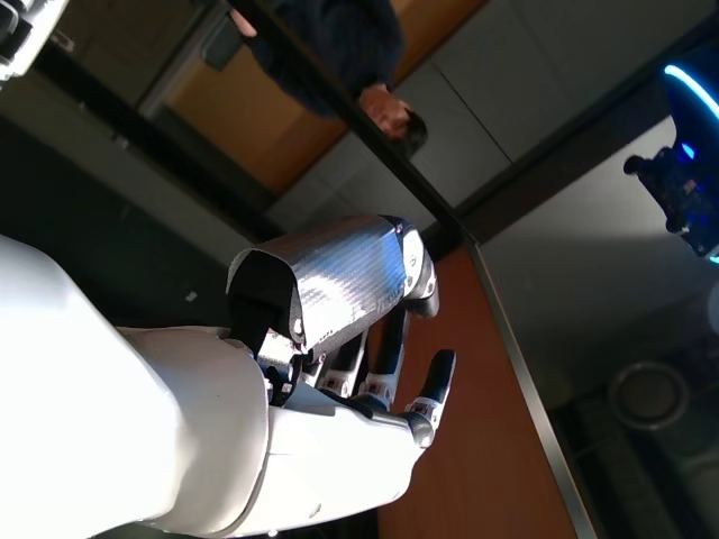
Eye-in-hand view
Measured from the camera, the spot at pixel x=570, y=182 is 2.0 m away.
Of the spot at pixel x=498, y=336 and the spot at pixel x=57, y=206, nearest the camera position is the spot at pixel x=498, y=336.
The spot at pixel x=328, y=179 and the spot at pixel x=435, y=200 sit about 1.7 m from each other.
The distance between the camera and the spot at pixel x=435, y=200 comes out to 0.8 m.
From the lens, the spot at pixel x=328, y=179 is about 2.4 m away.
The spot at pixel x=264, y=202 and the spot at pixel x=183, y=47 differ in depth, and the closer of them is the spot at pixel x=183, y=47.
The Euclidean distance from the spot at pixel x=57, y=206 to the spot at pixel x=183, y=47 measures 1.2 m.
